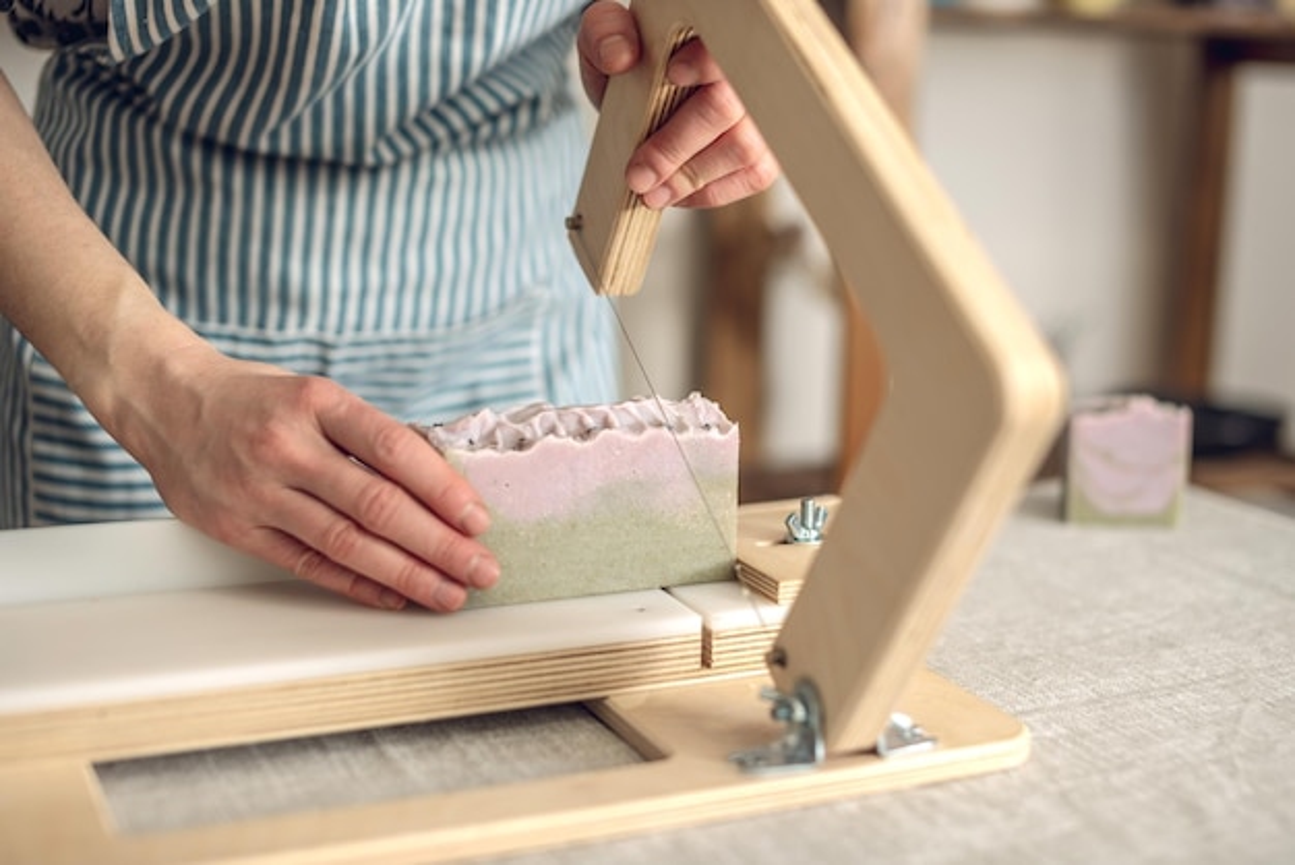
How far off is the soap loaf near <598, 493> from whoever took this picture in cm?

The picture puts the soap loaf near <598, 493> at a depth of 107.1cm.

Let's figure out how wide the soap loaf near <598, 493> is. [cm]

To fit around the soap loaf near <598, 493>, the fingers should spread 8.3cm.

